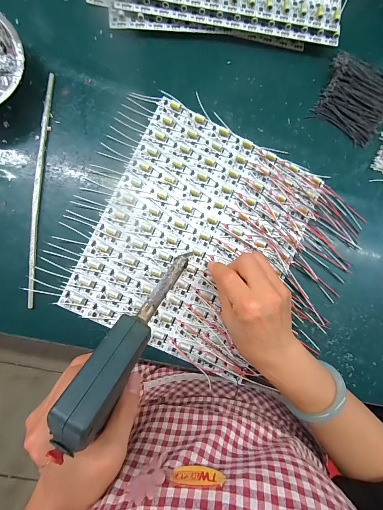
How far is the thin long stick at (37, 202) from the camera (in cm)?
29.2
